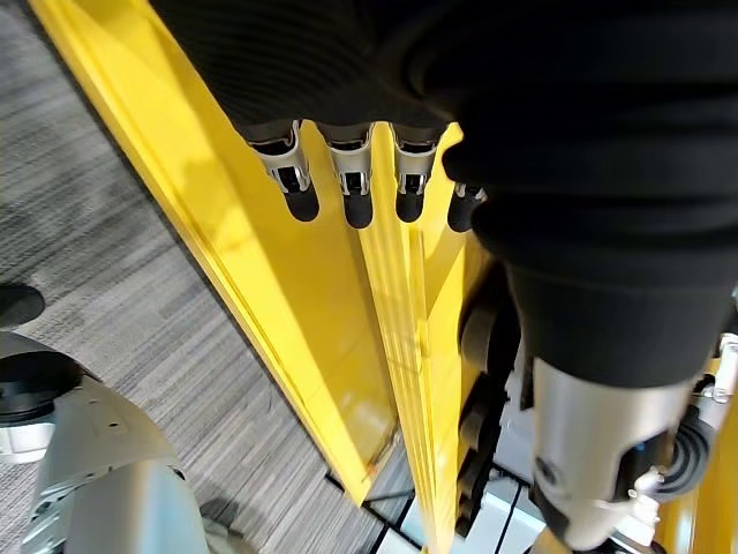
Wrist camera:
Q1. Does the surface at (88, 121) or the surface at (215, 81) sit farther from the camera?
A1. surface at (88, 121)

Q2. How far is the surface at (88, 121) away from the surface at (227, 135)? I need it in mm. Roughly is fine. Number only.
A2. 238

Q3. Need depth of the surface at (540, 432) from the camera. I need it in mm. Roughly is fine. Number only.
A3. 90

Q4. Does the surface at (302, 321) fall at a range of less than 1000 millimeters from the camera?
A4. yes

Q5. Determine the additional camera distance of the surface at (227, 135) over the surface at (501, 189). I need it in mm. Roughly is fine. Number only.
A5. 470

